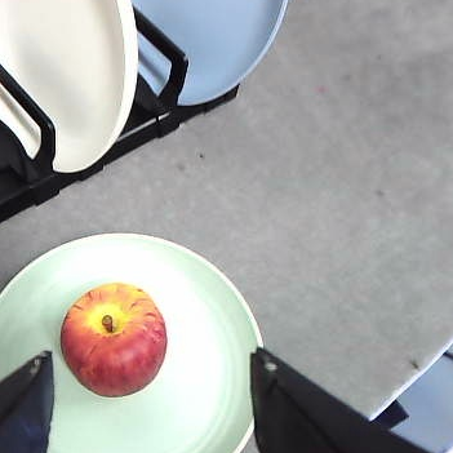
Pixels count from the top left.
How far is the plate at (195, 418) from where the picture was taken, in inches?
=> Around 16.0in
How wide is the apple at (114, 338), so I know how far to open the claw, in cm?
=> Around 6.8cm
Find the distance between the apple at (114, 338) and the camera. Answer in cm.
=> Around 36.4cm
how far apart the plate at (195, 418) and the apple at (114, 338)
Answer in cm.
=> Around 9.2cm
